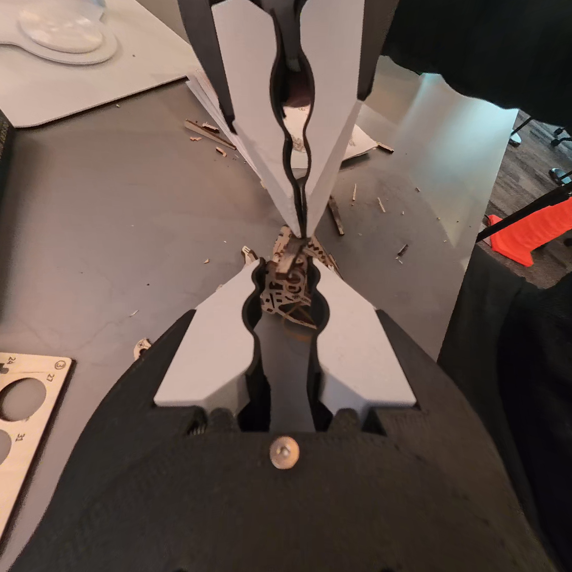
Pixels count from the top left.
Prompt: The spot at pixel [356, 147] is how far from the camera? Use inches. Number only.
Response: 11.8

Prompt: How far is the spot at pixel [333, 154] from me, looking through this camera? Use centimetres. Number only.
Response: 11.2

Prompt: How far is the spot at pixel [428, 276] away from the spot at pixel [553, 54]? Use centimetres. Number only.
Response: 18.1

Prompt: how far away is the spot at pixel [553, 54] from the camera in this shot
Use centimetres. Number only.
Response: 16.7

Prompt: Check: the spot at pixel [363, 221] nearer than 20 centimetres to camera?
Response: no

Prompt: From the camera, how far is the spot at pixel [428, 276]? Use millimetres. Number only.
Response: 263

